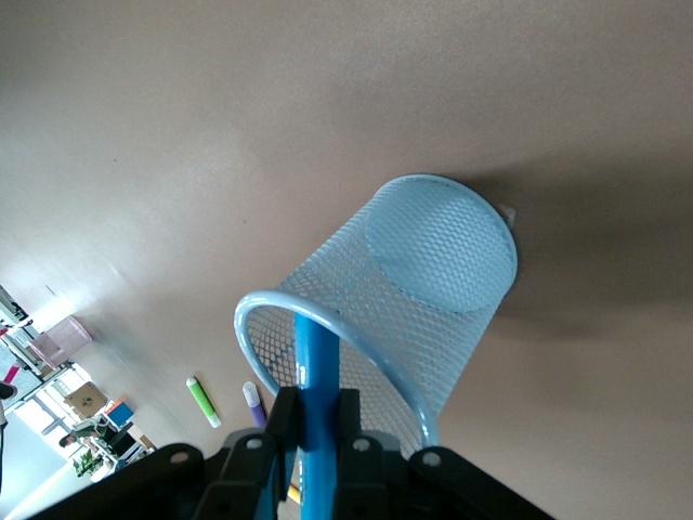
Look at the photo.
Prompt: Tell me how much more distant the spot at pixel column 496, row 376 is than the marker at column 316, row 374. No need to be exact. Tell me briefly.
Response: Depth difference is 11 centimeters.

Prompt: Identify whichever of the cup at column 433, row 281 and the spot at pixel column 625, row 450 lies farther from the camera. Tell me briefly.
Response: The spot at pixel column 625, row 450, by depth.

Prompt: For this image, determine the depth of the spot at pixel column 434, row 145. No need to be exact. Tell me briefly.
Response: 18 centimeters.

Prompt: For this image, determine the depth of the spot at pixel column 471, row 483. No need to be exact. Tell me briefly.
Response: I'd say 10 centimeters.

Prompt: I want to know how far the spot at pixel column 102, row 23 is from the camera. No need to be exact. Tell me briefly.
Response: It's roughly 26 centimeters from the lens.

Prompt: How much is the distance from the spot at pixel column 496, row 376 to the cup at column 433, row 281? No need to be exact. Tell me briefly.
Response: Estimated: 12 centimeters.

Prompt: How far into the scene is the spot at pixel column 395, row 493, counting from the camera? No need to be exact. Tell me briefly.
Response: 11 centimeters from the camera.

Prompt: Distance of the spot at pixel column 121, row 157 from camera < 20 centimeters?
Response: No.

